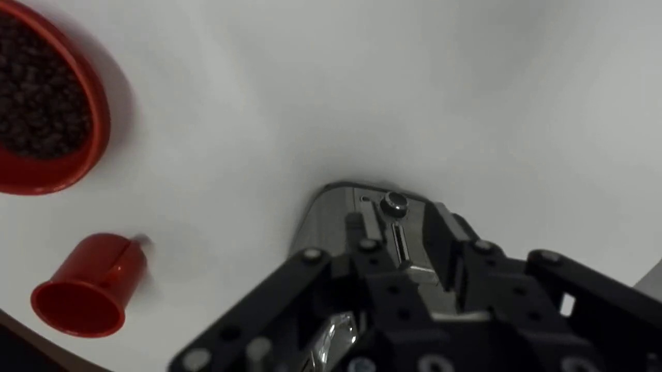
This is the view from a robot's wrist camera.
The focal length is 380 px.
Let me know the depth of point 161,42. Roughly 33.9 cm.
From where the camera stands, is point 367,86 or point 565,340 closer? Should be point 565,340.
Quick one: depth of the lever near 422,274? Approximately 31.7 cm.
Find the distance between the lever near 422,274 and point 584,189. Close to 24.9 cm.
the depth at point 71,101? Estimated at 33.3 cm.
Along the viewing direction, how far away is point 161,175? It's roughly 41.2 cm from the lens.
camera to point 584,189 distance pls 43.1 cm or so.
